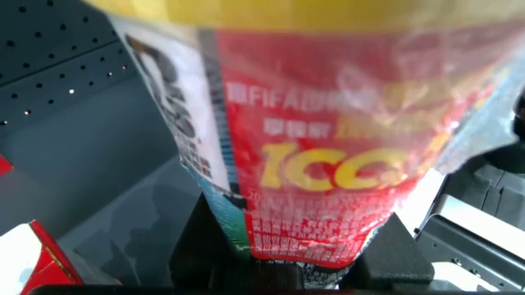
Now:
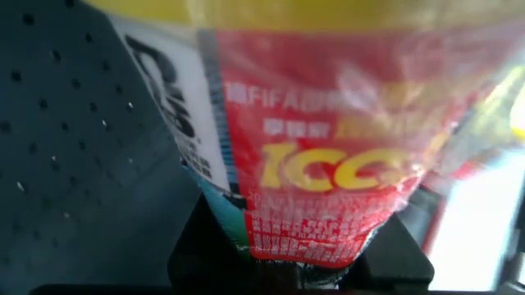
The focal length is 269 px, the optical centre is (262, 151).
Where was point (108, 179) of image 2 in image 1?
[100, 63]
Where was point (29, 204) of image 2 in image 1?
[40, 53]
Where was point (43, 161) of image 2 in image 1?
[56, 18]
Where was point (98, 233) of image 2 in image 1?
[86, 109]
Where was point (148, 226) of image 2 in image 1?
[126, 112]
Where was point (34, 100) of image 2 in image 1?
out of view
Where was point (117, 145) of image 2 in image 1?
[111, 34]
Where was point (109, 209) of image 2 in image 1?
[97, 91]
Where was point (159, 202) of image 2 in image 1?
[138, 97]
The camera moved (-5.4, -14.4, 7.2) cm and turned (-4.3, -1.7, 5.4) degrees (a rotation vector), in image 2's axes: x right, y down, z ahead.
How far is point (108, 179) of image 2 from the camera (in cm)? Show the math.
In image 1: (100, 63)
Lens distortion: small
With the camera's turn undone = (100, 63) rotated by (4.3, 1.7, -5.4) degrees = (98, 57)
Shift in y = 57 - 179 = -122 px
Pixels from centre = 57 - 151 = -94 px
Depth = (focal length * move down - pixels from centre * move ahead) / shift = (269 * (-14.4) - (-94) * 7.2) / (-122) = (-3873.6 - (-676.8)) / (-122) = -3196.8 / (-122) = 26.2 cm
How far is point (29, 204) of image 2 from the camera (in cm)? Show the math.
In image 1: (40, 53)
Lens distortion: small
With the camera's turn undone = (40, 53) rotated by (4.3, 1.7, -5.4) degrees = (38, 54)
Shift in y = 54 - 204 = -150 px
Pixels from centre = 54 - 151 = -97 px
Depth = (focal length * move down - pixels from centre * move ahead) / shift = (269 * (-14.4) - (-97) * 7.2) / (-150) = (-3873.6 - (-698.4)) / (-150) = -3175.2 / (-150) = 21.2 cm
